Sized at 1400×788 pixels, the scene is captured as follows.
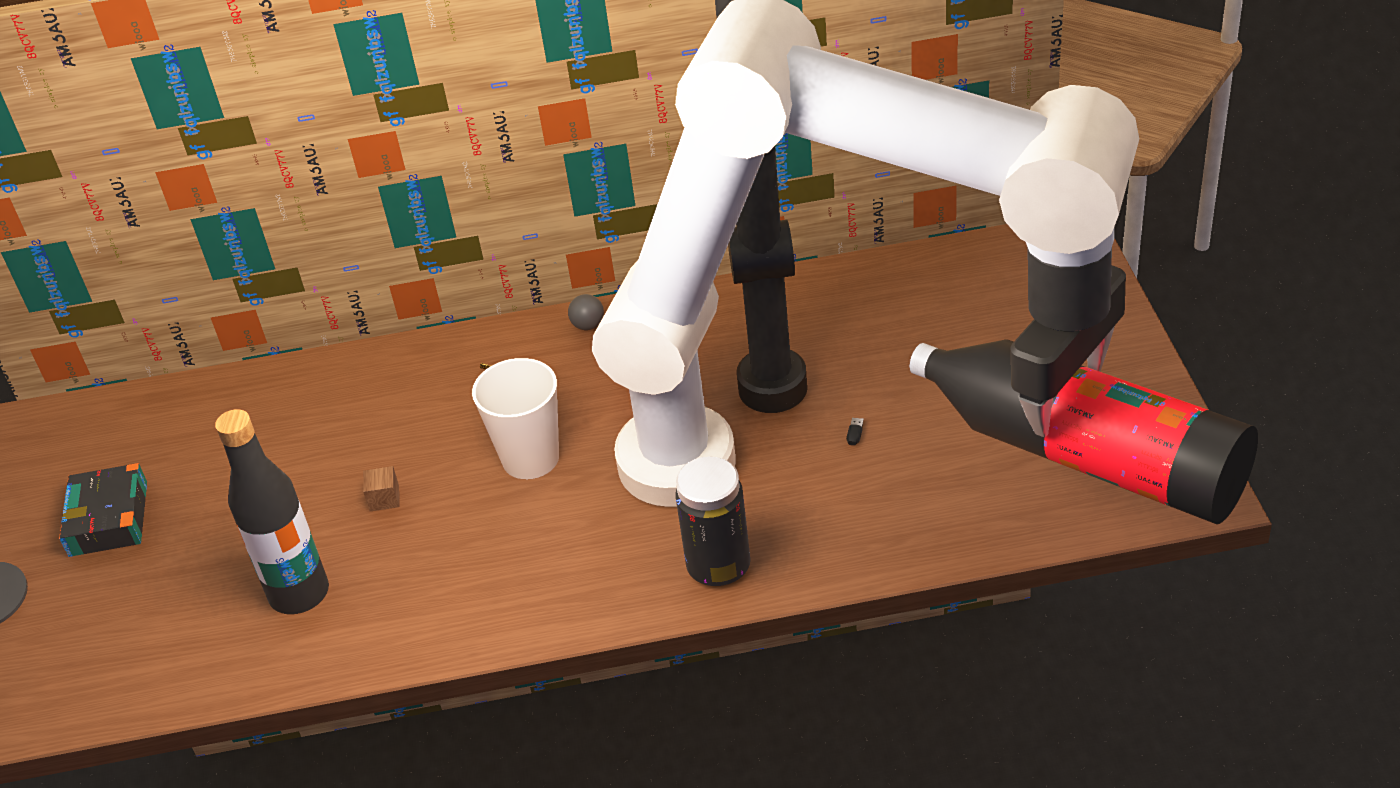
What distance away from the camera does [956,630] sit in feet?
9.01

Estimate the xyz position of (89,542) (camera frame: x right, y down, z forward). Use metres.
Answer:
(-0.610, 0.148, 1.754)

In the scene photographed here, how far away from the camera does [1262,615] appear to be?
8.896 ft

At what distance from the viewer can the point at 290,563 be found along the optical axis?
163.6 centimetres

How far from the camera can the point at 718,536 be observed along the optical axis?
1602 millimetres

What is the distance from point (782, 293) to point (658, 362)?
0.19m

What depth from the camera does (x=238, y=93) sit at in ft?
6.37

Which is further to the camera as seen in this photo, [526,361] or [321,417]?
[321,417]

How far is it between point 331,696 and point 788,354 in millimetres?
565

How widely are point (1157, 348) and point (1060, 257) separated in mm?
484

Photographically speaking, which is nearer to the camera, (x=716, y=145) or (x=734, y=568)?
(x=716, y=145)

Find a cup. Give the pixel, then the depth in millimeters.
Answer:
(526, 432), 1725 millimeters

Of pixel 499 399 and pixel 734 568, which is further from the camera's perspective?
pixel 499 399

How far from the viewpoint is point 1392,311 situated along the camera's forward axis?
3174 millimetres

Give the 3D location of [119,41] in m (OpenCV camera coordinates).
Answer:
(-0.620, -0.377, 1.875)

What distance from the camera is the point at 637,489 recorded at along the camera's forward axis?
173.3cm

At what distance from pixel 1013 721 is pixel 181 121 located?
57.74 inches

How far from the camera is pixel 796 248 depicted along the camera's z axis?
7.281 ft

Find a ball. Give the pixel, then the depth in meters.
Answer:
(585, 312), 1.912 meters
